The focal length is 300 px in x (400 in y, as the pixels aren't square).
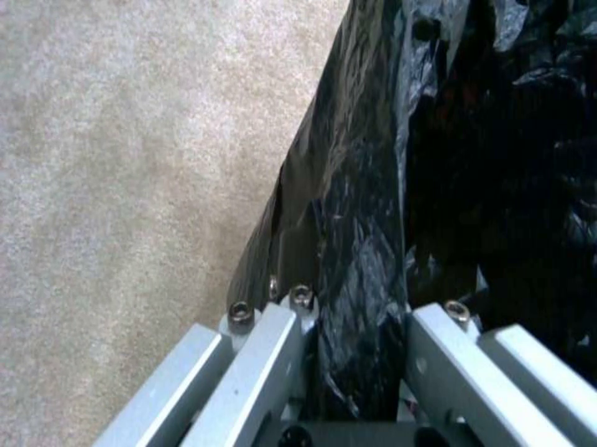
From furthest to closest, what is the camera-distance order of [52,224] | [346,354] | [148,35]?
[148,35] > [52,224] > [346,354]

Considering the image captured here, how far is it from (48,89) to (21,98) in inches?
0.94

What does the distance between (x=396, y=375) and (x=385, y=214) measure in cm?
3.3

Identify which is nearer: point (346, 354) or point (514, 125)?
point (346, 354)

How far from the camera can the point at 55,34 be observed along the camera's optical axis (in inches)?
13.49

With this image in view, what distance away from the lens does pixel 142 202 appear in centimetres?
32.9

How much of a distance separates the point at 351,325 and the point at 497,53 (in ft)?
0.506

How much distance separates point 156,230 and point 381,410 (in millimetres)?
304

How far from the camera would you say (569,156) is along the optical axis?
0.182 metres

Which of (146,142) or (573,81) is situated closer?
(573,81)

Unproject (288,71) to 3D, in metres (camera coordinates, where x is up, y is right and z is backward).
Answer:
(0.192, -0.018, -0.514)

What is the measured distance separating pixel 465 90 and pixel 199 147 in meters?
0.307

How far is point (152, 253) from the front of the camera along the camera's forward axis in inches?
12.52

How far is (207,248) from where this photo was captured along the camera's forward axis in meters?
0.349

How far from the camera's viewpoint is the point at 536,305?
0.663 feet

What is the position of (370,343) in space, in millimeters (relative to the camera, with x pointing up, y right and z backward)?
(-24, 19, -80)

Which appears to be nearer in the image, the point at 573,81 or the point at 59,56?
the point at 573,81

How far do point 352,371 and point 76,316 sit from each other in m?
0.289

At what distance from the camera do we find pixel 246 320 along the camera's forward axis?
0.292ft

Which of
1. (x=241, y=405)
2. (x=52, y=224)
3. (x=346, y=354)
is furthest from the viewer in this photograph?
(x=52, y=224)

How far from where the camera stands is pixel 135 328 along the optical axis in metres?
0.290

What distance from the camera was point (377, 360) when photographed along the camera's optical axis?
3.16 inches

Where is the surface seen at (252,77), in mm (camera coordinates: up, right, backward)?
(167, -71, -470)
